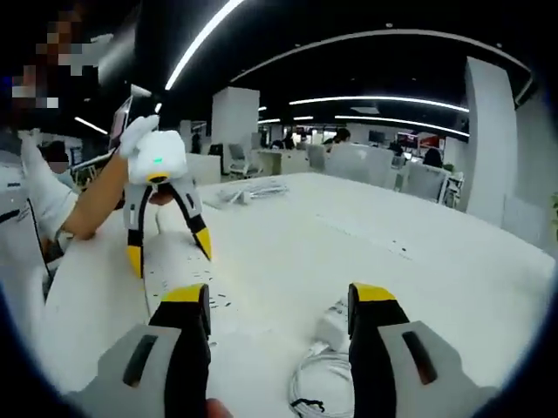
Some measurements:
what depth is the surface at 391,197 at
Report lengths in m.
That's 0.66 meters.

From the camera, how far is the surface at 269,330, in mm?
About 153 millimeters from the camera.

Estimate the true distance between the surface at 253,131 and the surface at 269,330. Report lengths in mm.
That's roughly 4774 millimeters.

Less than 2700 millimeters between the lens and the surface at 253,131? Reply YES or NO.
NO

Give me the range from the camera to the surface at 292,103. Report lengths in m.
Around 4.65 meters.

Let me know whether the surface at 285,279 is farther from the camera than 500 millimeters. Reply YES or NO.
NO

